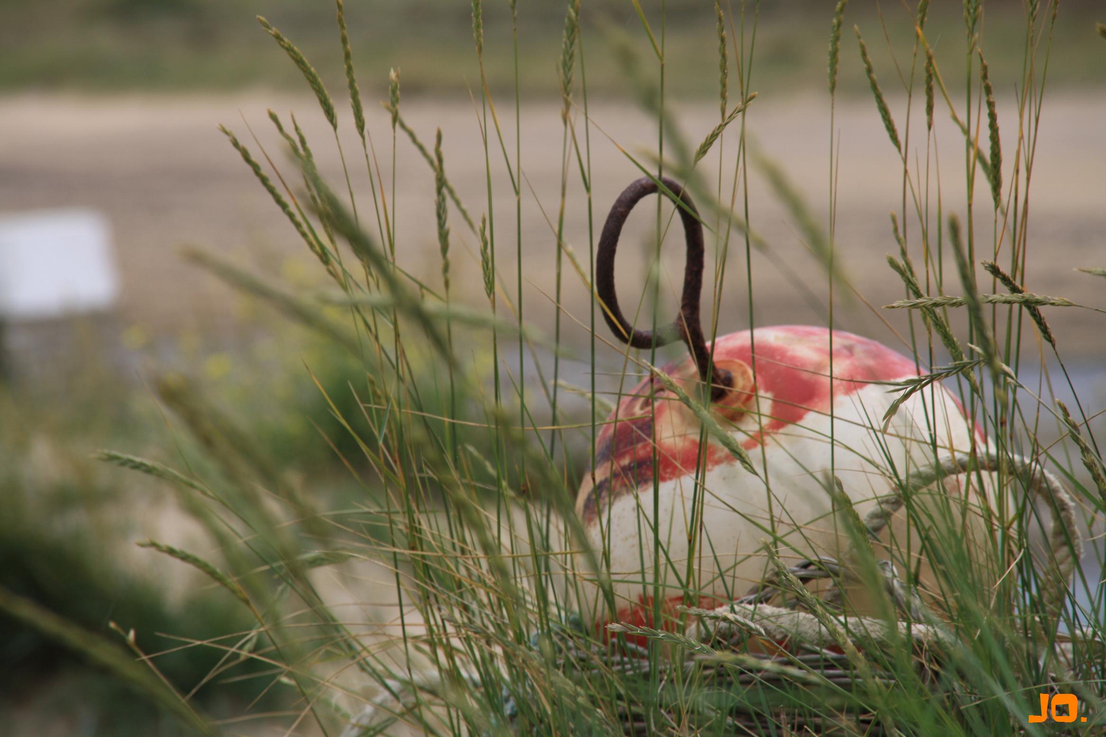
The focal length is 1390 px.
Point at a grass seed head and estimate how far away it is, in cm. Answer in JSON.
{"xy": [304, 71], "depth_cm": 84.3}
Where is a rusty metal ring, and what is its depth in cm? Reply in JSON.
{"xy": [690, 283], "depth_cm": 102.0}
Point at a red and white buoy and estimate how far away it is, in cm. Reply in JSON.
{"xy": [771, 434], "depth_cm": 99.4}
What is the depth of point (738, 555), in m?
0.99
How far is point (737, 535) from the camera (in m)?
0.98
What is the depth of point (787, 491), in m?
0.99
